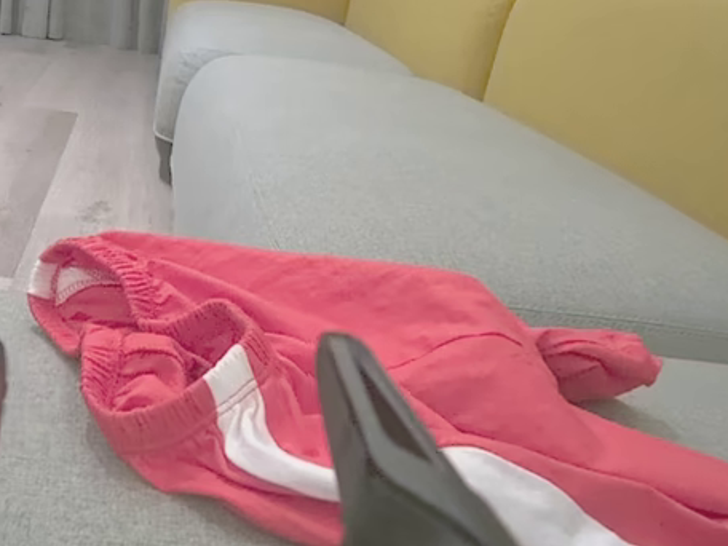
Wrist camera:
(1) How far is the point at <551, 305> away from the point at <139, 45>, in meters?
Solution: It comes to 3.19 m.
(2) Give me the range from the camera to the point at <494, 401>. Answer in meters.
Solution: It's roughly 0.32 m from the lens.
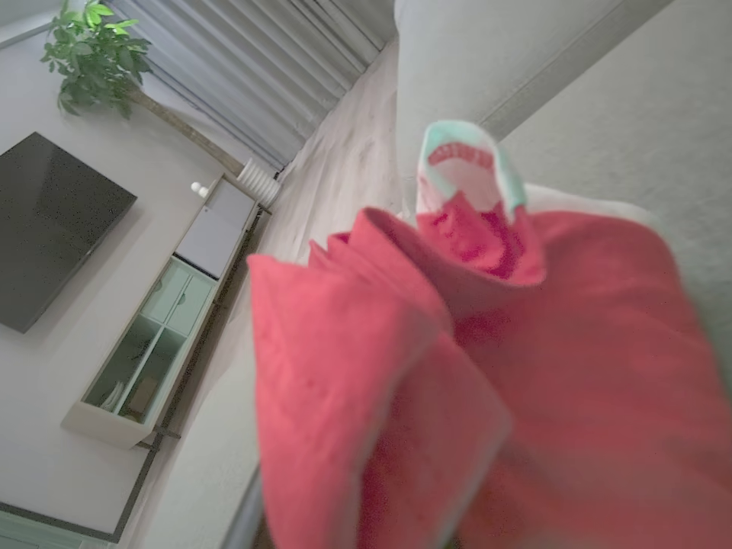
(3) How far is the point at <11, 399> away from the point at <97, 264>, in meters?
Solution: It comes to 0.90 m.
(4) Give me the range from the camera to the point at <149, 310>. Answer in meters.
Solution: It's roughly 1.97 m from the lens.
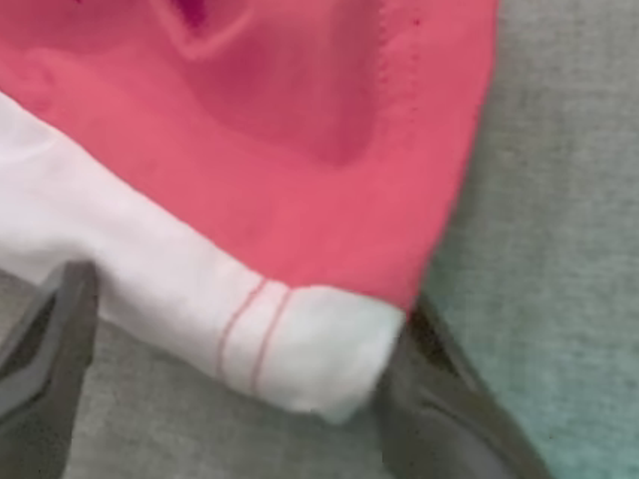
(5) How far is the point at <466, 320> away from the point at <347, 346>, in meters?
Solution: It comes to 0.02 m.
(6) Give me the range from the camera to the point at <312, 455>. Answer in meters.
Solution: It's roughly 0.10 m from the lens.
